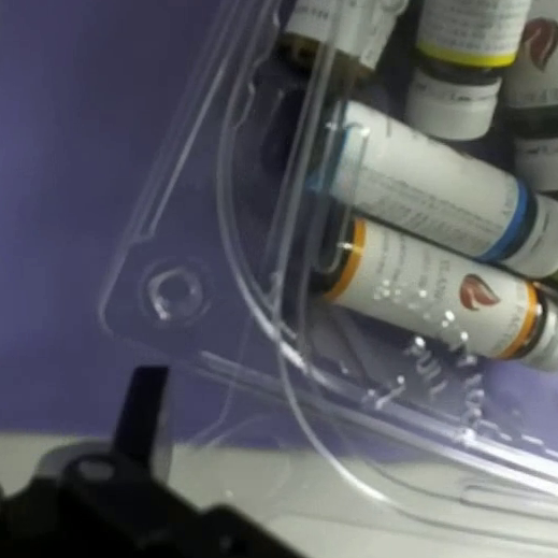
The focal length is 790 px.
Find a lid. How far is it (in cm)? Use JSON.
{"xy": [448, 110], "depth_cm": 19.2}
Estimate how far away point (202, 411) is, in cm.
22.4
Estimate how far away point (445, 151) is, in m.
0.195
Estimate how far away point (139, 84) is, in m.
0.197
